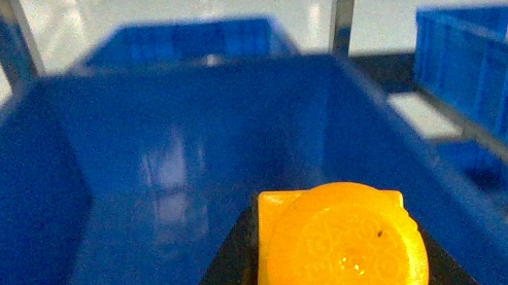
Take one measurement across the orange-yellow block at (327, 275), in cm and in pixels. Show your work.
Real size: about 3.0 cm
Edge pixels: (259, 275), (429, 275)
Apparent size = 429 - 259 = 170 px
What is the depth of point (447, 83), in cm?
84.0
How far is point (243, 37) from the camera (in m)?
0.883
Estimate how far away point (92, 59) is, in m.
0.640
